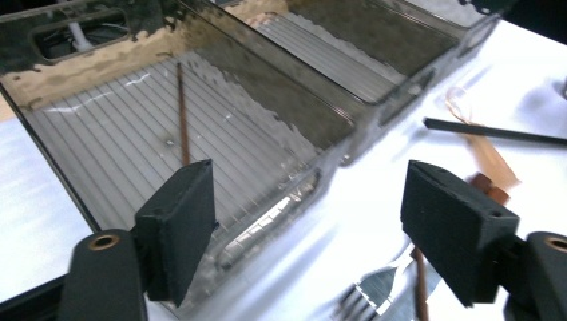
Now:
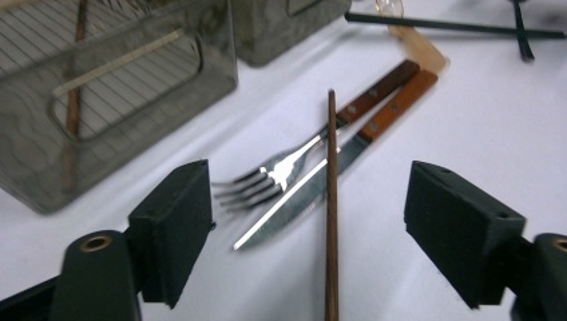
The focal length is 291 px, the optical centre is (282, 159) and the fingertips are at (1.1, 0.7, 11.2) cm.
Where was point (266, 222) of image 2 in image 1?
out of view
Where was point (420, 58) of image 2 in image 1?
[492, 172]
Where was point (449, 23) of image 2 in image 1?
[519, 132]
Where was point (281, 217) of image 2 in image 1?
out of view
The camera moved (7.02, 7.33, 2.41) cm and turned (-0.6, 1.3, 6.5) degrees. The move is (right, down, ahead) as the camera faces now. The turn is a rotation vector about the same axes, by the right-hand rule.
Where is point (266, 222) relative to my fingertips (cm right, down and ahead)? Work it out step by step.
In image 1: out of view, so can't triangulate
Estimated depth: about 15.6 cm
Right of the camera = (x - centre x) * depth / focal length = (266 - 282) * 15.6 / 291 = -0.9 cm
Down from the camera = (y - centre y) * depth / focal length = (222 - 159) * 15.6 / 291 = 3.4 cm
Offset = (right, down, depth) - fingertips = (-0.9, 3.4, 15.6) - (1.1, 0.7, 11.2) = (-2.0, 2.7, 4.4) cm
Is that point where the fingertips would close? no
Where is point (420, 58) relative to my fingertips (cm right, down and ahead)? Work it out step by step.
In image 1: (492, 172)
Lens distortion: small
With the camera's turn undone = (492, 172) rotated by (0.6, -1.3, -6.5) degrees = (482, 146)
Disparity in y = 146 - 58 = 88 px
Pixels from centre = 146 - 159 = -13 px
Depth = (focal length * move down - pixels from centre * move ahead) / disparity = (291 * 7.33 - (-13) * 2.41) / 88 = (2133.03 - (-31.33)) / 88 = 2164.36 / 88 = 24.6 cm
Right of the camera: about 11.8 cm
Down from the camera: about -8.7 cm
Offset = (right, down, depth) - fingertips = (11.8, -8.7, 24.6) - (1.1, 0.7, 11.2) = (10.7, -9.4, 13.4) cm
Is that point where the fingertips would close? no
